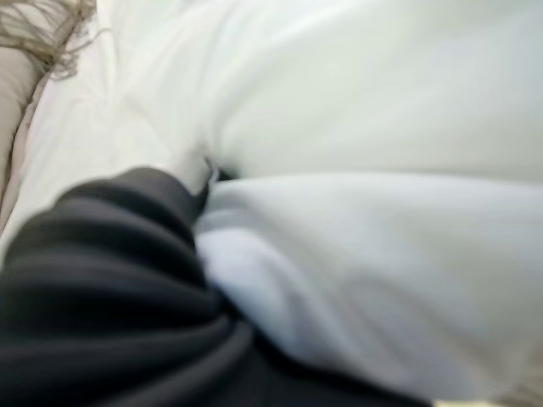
(1) Please report the distance between the lens and point x=36, y=140. [cm]
Solution: Close to 47.4 cm.
(2) Please report the distance between the lens and point x=36, y=176. [cm]
Solution: Close to 40.9 cm.
(3) Please report the distance between the lens and point x=108, y=109. [cm]
Solution: Close to 42.1 cm.
